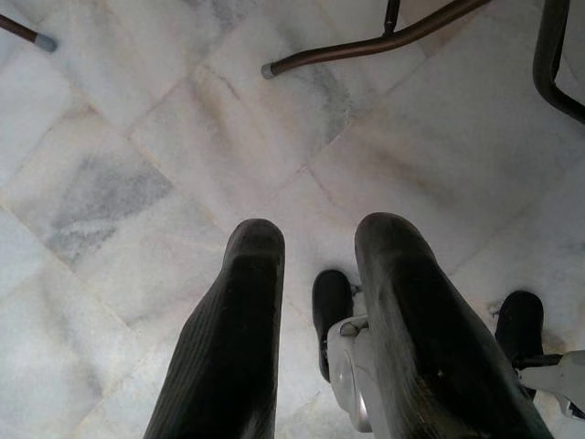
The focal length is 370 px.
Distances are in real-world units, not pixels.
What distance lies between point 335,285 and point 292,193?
0.18 metres

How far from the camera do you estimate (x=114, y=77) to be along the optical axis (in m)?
0.70

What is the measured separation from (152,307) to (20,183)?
1.135 feet

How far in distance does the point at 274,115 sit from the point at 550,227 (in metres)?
0.53

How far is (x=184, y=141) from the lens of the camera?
0.69m

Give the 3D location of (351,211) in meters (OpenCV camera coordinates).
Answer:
(0.101, -0.012, 0.671)

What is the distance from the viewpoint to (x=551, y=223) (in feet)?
2.14

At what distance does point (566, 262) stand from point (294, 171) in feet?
1.65

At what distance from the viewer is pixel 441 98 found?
0.67 metres

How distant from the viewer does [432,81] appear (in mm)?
670

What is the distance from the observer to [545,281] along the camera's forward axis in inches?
25.57

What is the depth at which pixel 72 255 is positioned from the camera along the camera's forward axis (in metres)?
0.69

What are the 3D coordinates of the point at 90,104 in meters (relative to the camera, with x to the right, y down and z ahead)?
(-0.384, -0.214, 0.704)

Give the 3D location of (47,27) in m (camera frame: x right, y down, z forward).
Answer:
(-0.474, -0.365, 0.716)

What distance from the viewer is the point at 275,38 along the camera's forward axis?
0.69 meters

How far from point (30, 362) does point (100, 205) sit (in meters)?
0.32

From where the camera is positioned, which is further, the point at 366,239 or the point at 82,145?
the point at 82,145

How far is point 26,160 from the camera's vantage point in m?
0.70

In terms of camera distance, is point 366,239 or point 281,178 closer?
point 366,239

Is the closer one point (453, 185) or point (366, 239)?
point (366, 239)

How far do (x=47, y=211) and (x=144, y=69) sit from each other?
32.5cm
